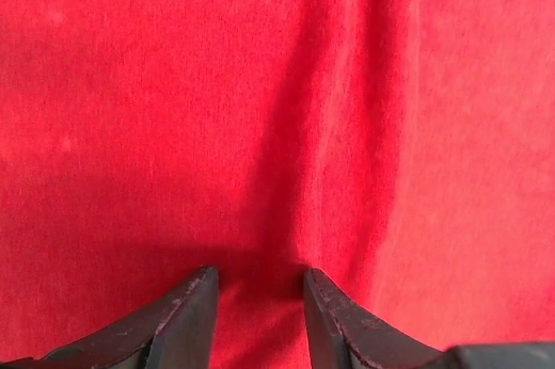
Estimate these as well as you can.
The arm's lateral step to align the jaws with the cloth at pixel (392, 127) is 5.0 centimeters right.
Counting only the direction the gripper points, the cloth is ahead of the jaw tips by 4.4 centimeters.
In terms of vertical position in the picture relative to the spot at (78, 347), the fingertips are further up.
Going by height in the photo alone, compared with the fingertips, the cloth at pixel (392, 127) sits higher.
